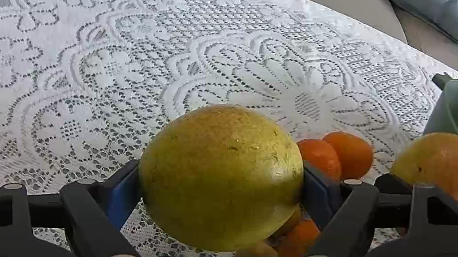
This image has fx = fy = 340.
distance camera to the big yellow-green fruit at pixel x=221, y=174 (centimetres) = 10.9
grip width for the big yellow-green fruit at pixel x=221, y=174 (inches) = 2.4
